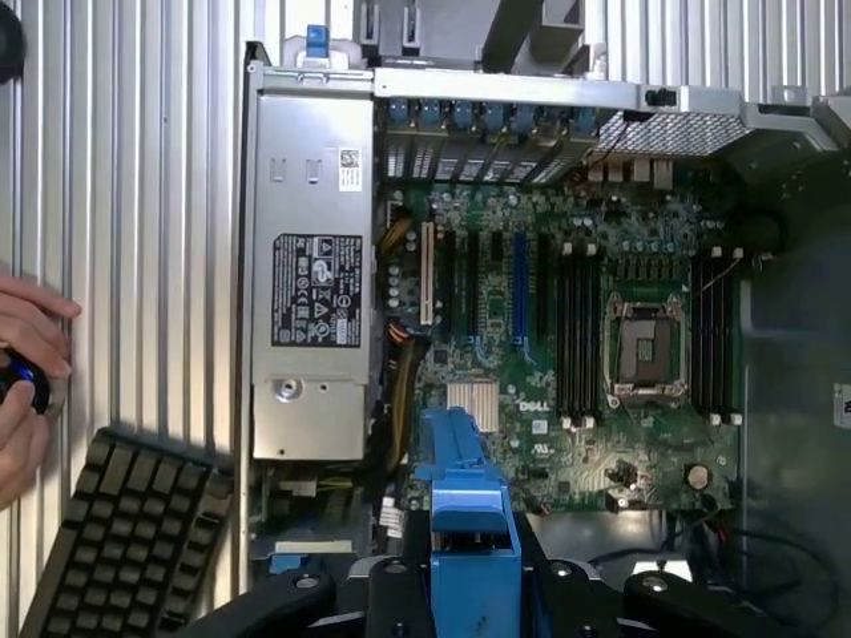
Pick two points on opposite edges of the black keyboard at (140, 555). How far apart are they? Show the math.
True size ~ 12.0 cm
Endpoints: (62, 527), (203, 579)
Size in the image = sqrt((203 - 62)**2 + (579 - 527)**2) = 150 px
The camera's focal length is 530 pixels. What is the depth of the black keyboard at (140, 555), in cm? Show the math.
Distance from the camera = focal length * true size / size in the image = 530 * 12.0 / 150 = 42.4 cm
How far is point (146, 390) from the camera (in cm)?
45.4
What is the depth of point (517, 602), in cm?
10.2
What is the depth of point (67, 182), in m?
0.452
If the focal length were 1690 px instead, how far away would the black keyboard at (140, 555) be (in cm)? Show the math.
Distance from the camera = focal length * true size / size in the image = 1690 * 12.0 / 150 = 135.2 cm
